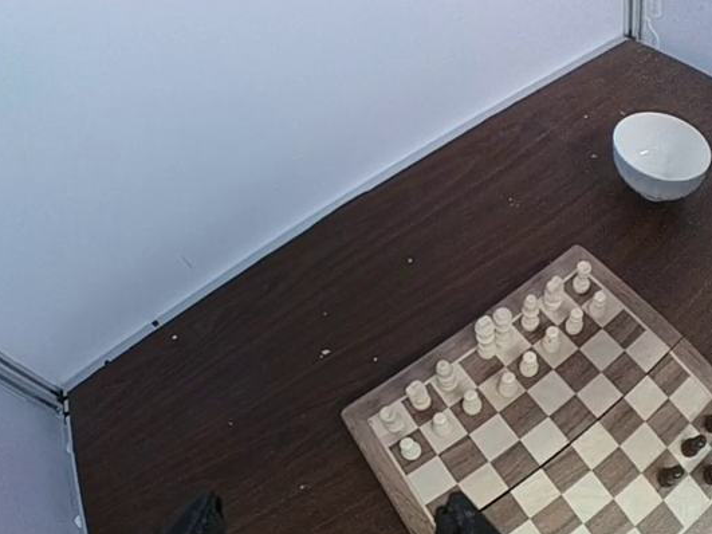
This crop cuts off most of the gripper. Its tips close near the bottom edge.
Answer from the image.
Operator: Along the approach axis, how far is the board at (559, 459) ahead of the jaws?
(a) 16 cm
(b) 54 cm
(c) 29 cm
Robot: a
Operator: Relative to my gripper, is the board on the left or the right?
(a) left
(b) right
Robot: b
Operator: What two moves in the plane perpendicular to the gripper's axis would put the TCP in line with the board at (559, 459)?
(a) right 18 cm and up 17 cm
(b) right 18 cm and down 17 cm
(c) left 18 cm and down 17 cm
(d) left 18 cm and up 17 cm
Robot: b
